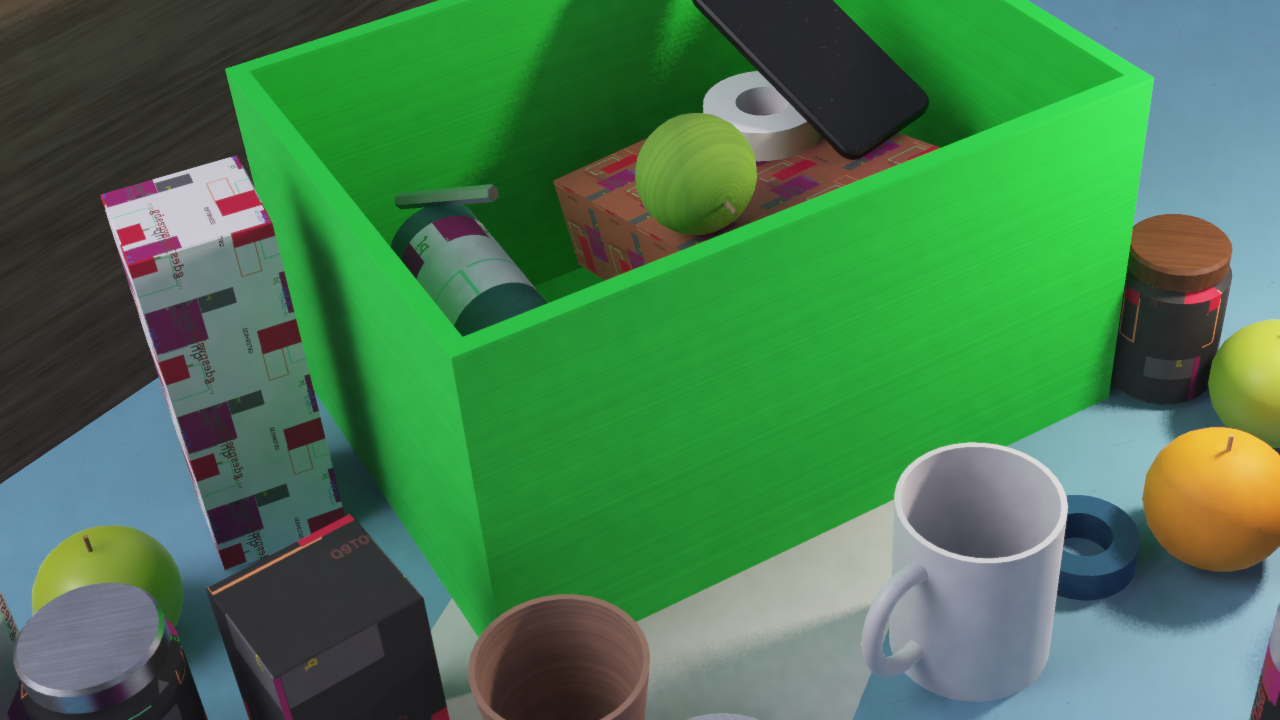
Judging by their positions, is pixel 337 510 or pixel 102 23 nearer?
pixel 337 510

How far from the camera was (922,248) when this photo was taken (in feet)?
2.891

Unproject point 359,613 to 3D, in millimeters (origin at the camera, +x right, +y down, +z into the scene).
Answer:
(-125, 113, 776)

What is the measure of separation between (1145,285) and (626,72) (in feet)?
1.128

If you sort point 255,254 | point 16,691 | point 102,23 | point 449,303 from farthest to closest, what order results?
point 102,23, point 449,303, point 255,254, point 16,691

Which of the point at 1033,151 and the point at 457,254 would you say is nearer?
the point at 1033,151

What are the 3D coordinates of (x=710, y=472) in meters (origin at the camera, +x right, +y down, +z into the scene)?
(0.036, 0.058, 0.894)

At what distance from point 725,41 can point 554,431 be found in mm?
398

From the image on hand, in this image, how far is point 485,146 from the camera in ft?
3.525

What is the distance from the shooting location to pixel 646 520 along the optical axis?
88.9 cm

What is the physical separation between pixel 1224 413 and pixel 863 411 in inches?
8.55

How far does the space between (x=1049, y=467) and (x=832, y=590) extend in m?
0.157

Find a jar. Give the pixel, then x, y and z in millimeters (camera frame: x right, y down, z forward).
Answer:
[104,659], at (-227, 127, 742)

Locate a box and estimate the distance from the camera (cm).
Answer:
(228, 355), 89.5 cm

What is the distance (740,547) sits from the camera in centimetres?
94.0

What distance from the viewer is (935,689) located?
2.883 ft

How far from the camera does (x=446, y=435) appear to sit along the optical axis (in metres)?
0.824

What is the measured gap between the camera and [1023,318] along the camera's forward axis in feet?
3.135

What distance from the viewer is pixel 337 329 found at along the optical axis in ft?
3.148
